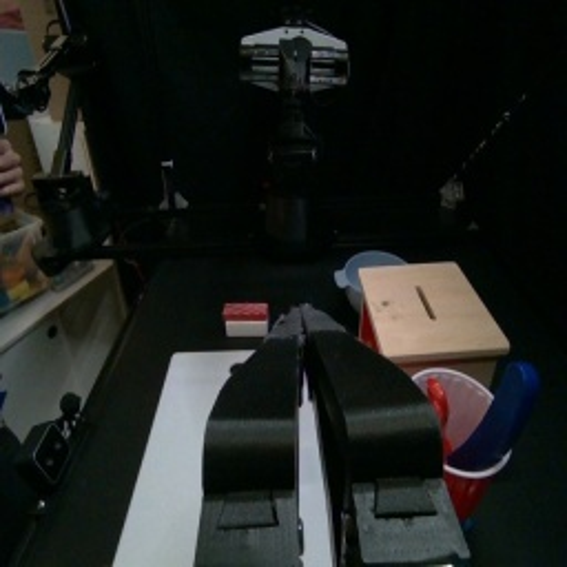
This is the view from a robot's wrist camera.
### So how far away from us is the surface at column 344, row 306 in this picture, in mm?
623

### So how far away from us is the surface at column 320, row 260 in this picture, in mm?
736

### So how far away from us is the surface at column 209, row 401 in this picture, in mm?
483

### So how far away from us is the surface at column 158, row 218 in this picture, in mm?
856

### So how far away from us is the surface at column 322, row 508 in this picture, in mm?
378

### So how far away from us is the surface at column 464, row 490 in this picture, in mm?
297

